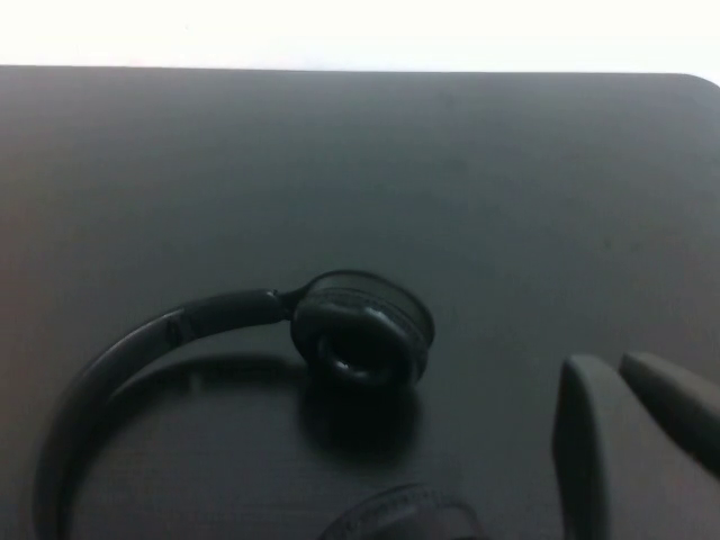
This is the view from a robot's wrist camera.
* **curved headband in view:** YES.
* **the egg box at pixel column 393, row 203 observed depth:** Not in this picture.
